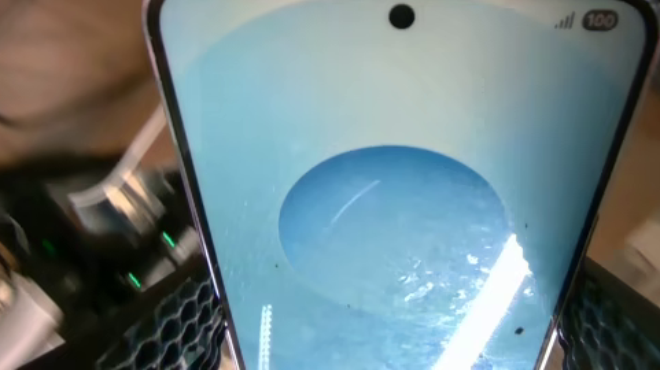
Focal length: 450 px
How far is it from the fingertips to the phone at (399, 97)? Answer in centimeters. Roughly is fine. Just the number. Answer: 5
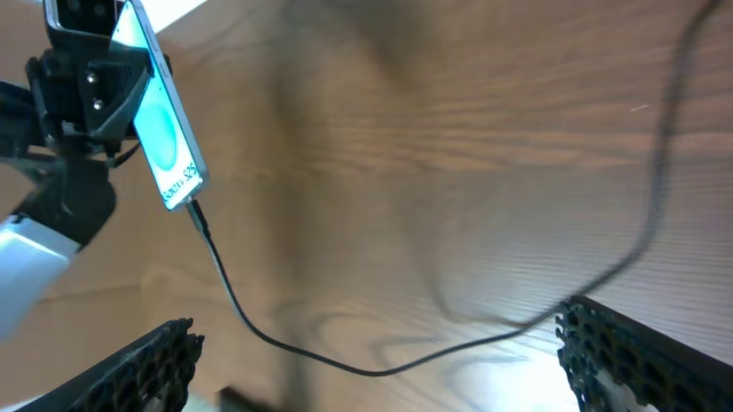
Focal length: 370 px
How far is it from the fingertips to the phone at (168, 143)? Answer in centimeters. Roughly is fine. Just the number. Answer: 23
